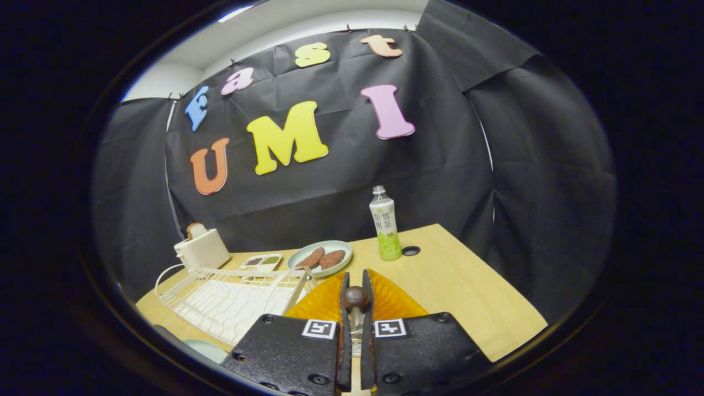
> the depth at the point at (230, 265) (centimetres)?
52.0 centimetres.
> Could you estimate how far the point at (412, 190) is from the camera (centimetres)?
69.3 centimetres.
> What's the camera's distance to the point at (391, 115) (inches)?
25.1 inches.
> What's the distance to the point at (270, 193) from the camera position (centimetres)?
69.9 centimetres.
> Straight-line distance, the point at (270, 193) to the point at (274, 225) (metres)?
0.166 metres.
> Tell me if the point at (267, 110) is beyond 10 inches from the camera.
Yes.
